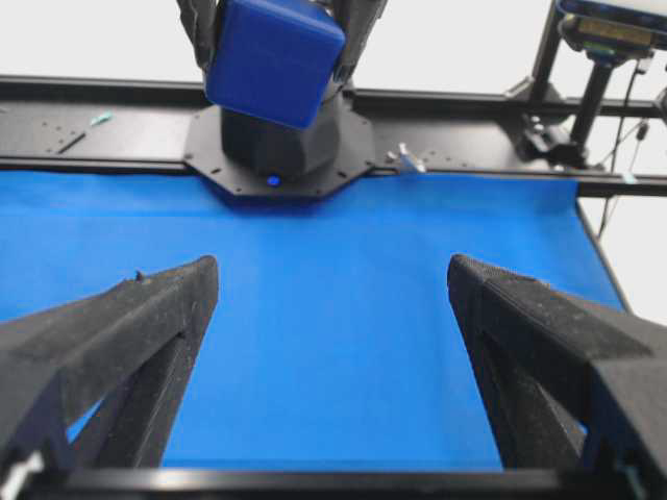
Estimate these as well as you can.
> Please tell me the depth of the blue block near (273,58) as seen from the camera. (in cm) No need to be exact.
33 cm
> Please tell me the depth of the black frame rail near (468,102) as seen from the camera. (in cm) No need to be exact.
79 cm
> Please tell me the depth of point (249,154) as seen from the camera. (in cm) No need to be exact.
65 cm
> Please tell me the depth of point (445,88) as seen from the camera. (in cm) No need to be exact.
86 cm
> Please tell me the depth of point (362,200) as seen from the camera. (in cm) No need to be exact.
66 cm
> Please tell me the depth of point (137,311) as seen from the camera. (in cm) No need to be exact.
12 cm
